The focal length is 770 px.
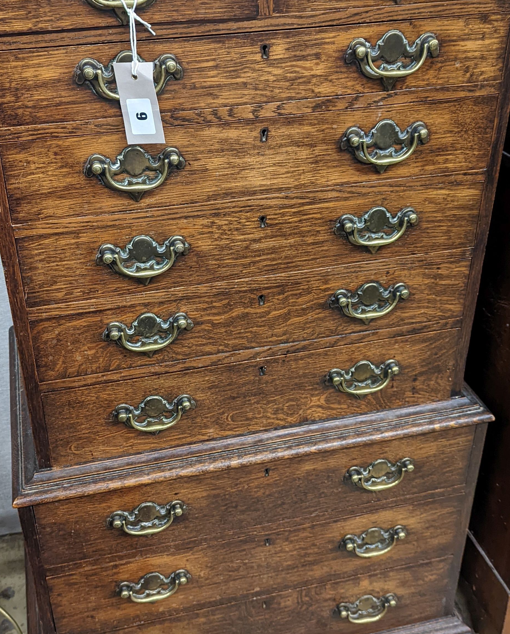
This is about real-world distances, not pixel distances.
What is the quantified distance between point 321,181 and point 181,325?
27 cm

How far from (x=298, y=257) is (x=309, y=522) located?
1.58 ft

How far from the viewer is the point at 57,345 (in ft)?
3.40

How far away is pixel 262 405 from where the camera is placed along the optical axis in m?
1.19

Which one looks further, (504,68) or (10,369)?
(10,369)

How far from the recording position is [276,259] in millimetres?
1071

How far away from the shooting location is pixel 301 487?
4.12 ft

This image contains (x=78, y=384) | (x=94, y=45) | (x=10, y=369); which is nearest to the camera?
(x=94, y=45)

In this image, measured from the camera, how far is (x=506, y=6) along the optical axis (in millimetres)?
973

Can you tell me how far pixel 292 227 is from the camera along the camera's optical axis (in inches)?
41.5

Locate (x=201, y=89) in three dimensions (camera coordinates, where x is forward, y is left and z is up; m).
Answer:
(0.92, 0.06, 0.28)

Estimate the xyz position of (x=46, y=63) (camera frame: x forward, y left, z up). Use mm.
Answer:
(866, 237, 288)

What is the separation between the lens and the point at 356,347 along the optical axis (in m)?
1.18

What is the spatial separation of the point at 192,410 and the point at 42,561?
0.33 m

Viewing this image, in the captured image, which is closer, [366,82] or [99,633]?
[366,82]

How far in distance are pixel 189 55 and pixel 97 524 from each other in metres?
0.70

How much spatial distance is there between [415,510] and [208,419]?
428 mm

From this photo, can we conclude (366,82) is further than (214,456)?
No

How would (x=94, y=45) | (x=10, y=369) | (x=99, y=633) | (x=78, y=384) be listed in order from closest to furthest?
(x=94, y=45), (x=78, y=384), (x=99, y=633), (x=10, y=369)

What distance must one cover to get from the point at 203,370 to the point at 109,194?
31 cm

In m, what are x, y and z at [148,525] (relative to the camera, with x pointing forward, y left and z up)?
(1.19, 0.17, -0.32)

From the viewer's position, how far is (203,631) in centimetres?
133

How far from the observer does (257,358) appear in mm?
1142
